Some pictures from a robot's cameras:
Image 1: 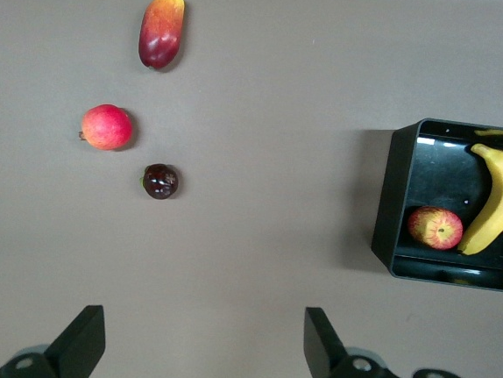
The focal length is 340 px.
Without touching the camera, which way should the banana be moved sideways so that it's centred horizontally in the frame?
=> left
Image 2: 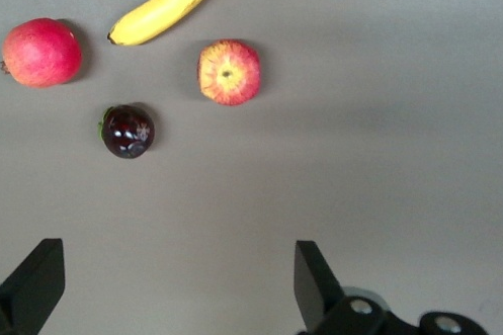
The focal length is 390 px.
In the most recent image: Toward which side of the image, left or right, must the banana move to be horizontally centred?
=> right
